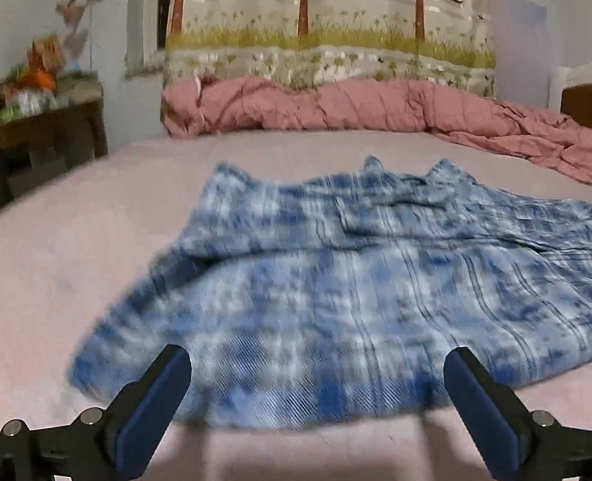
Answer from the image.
> Checking: how far is the point at x=168, y=292 from the bunched pink quilt at x=396, y=112? It may not be in the frame, in which case answer NOT_FOUND.
Roughly 108.0 cm.
